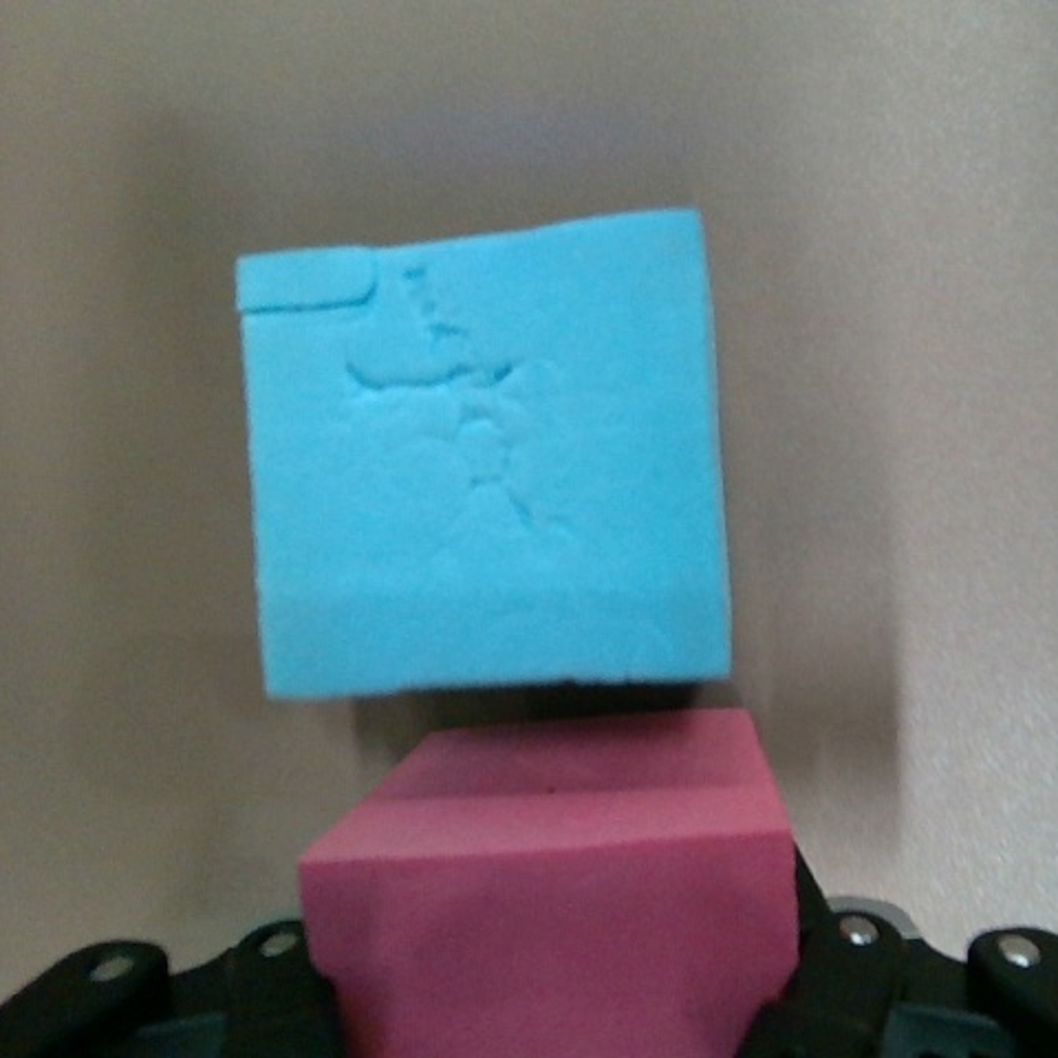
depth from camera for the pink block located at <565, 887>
Around 3.8 inches

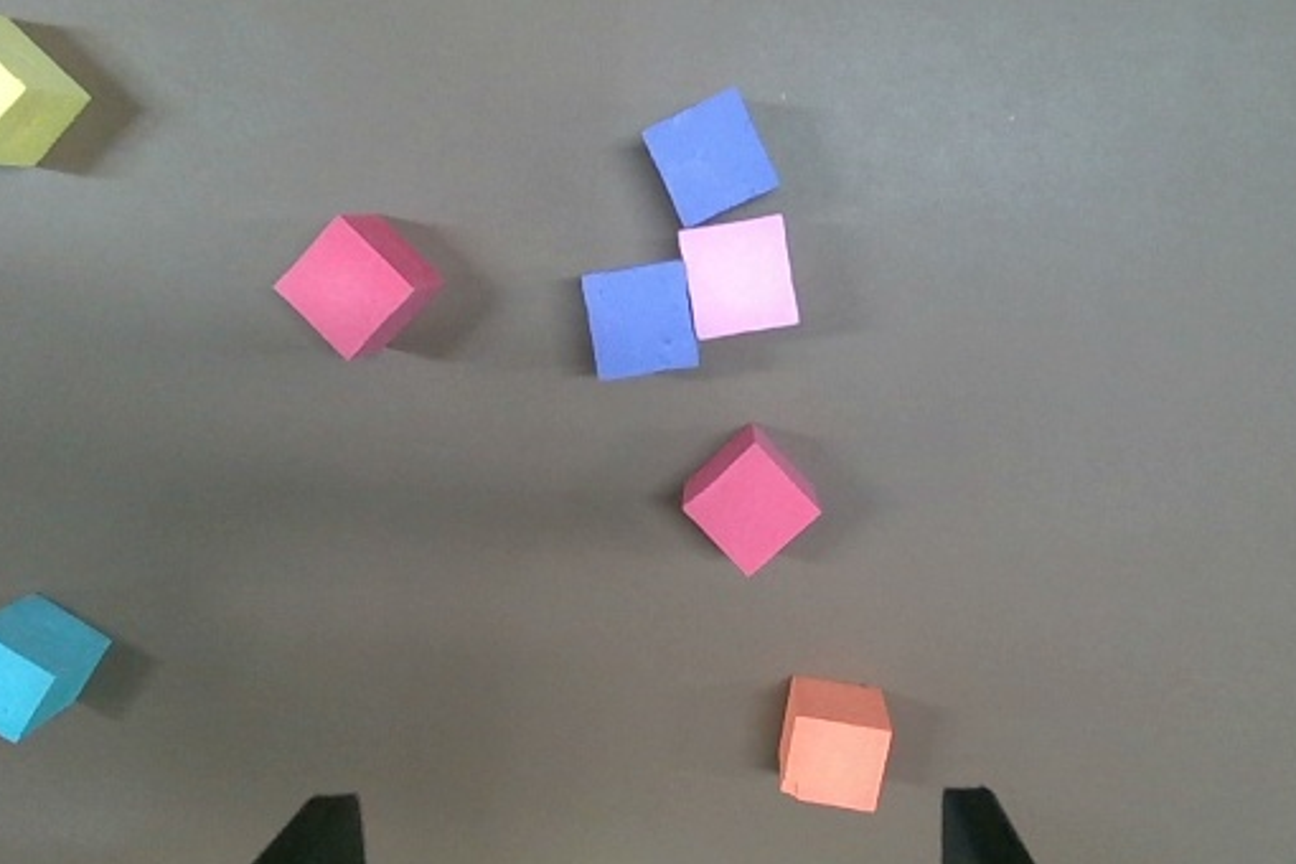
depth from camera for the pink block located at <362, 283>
Around 21.8 inches

